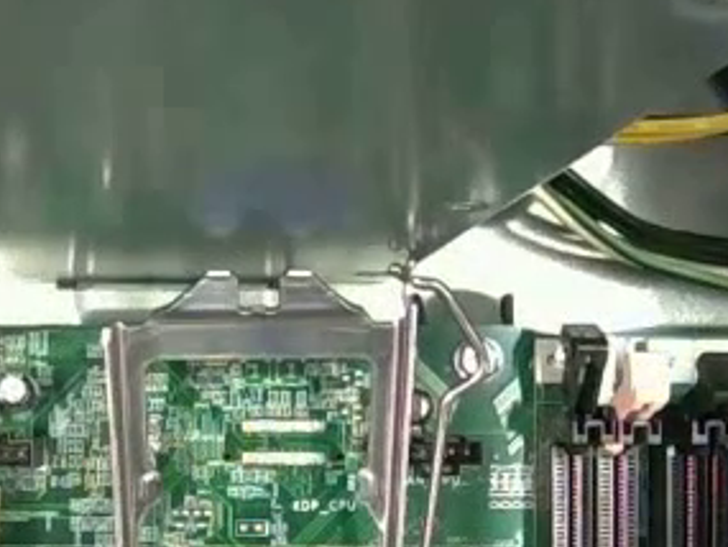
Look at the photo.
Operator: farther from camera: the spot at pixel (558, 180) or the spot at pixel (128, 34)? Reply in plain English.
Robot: The spot at pixel (558, 180), it's more distant.
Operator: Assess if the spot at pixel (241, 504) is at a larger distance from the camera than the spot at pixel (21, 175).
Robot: Yes.
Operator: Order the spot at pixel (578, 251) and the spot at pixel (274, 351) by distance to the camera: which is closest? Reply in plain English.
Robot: The spot at pixel (274, 351) is closest.
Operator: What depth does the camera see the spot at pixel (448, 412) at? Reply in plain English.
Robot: 7.1 inches, roughly.
